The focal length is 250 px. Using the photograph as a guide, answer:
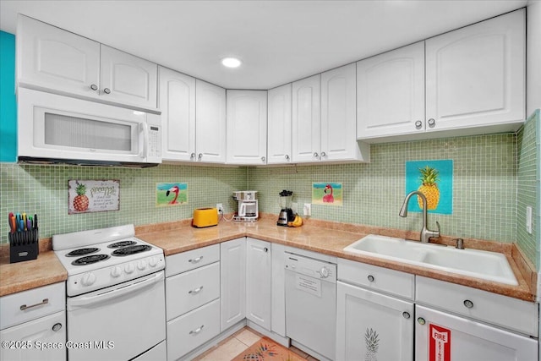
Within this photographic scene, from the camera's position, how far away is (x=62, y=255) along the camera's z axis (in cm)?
154

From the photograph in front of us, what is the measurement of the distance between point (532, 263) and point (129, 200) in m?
2.53

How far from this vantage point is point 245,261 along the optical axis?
85.0 inches

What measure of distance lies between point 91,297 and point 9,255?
0.62 m

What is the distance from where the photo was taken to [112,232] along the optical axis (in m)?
1.89

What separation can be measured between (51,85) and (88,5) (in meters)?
0.50

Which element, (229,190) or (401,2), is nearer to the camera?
(401,2)

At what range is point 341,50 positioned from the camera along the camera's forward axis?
1.71m

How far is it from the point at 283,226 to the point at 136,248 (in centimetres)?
129

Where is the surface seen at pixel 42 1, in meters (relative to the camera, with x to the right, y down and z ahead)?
(-1.13, -0.89, 1.23)

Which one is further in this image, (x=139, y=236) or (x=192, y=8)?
(x=139, y=236)

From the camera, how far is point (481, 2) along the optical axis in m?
1.24

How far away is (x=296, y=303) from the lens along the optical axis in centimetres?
186

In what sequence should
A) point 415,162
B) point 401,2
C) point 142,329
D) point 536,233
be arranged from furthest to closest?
point 415,162
point 142,329
point 401,2
point 536,233

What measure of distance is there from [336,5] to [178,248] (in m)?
1.73

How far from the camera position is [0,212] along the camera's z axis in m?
1.51

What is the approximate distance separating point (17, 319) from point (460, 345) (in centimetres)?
208

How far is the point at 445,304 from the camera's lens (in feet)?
4.09

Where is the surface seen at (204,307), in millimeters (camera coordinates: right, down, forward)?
(-501, 969, 1896)

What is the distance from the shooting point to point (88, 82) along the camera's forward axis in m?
1.55

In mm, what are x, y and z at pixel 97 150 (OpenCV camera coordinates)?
(-1094, -187, 1571)

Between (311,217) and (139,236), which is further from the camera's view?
(311,217)

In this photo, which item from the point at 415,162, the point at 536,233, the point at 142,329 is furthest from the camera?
the point at 415,162
